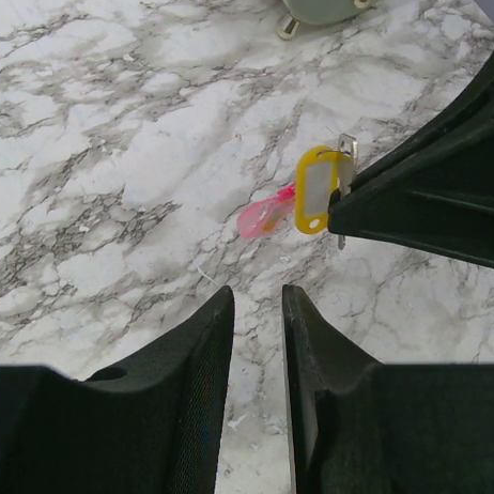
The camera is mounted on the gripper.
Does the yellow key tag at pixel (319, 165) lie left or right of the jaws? Right, I think.
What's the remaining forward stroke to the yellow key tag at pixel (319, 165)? It's 6.8 cm.
